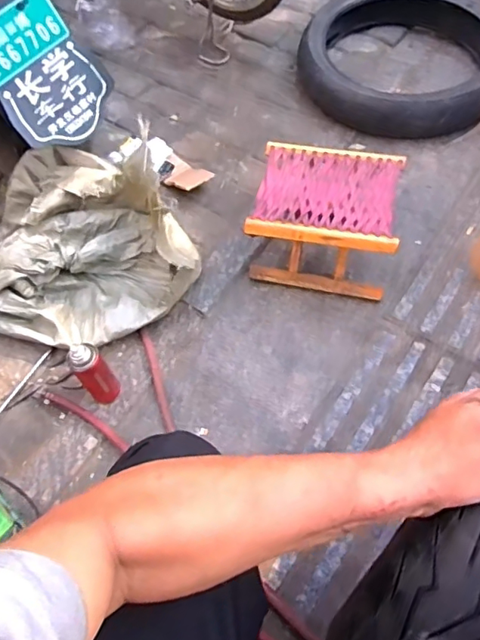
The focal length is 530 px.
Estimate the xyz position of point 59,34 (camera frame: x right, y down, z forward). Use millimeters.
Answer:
(-348, -549, 1009)

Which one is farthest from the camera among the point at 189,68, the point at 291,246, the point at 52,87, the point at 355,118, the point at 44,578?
the point at 189,68

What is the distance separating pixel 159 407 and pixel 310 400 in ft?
0.986

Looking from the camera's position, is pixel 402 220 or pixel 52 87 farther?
pixel 402 220

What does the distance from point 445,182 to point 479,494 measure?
3.666 ft

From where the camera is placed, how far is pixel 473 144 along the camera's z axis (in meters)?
1.379

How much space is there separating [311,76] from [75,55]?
63.7 cm

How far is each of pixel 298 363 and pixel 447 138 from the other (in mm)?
764

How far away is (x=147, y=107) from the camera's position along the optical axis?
1.538m

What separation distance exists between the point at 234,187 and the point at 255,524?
42.39 inches

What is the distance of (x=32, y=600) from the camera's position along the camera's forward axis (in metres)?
0.286

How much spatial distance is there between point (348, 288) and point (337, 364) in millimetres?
174

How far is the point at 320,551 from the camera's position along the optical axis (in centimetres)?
88.8

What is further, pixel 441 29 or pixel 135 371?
pixel 441 29

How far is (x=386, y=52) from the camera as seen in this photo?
163.1 centimetres

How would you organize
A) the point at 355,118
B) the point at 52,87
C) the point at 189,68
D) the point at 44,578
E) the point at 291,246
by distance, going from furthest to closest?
the point at 189,68 > the point at 355,118 > the point at 291,246 > the point at 52,87 > the point at 44,578

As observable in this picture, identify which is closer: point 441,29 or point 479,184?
point 479,184

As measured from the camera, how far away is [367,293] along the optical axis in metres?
1.140

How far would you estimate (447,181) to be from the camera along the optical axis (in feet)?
4.337

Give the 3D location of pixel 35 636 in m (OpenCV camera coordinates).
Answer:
(-0.108, 0.166, 0.274)

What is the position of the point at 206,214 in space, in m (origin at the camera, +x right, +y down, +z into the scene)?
(-0.083, -0.261, 1.305)

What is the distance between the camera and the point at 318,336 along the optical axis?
111.2cm

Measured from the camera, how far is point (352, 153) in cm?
110.8
